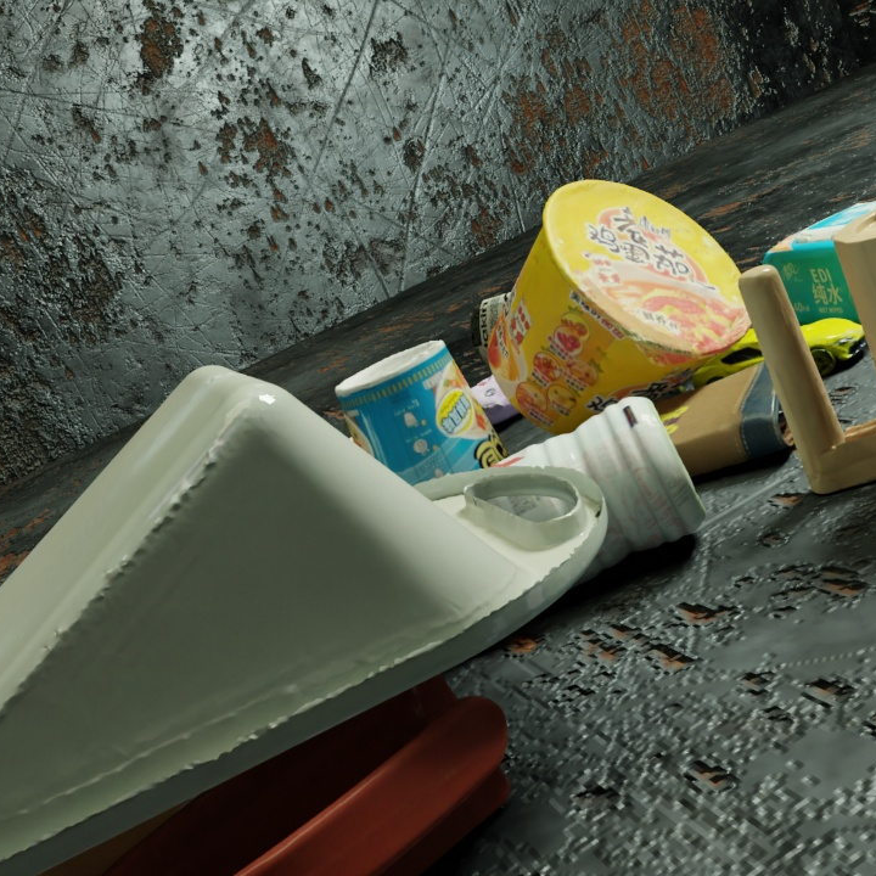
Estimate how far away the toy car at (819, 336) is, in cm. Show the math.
Edge pixels: (695, 372), (863, 347)
True size ≈ 10.2 cm
Apparent size = √((863 - 695)² + (372 - 347)²) = 170 px
Focal length ≈ 1120 px
Distance from the camera = focal length · true size / apparent size = 1120 · 10.2 / 170 = 67.2 cm
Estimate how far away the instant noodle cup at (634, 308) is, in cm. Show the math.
Edge pixels: (491, 324), (750, 322)
True size ≈ 15.7 cm
Apparent size = √((750 - 491)² + (324 - 322)²) = 259 px
Distance from the camera = focal length · true size / apparent size = 1120 · 15.7 / 259 = 67.9 cm
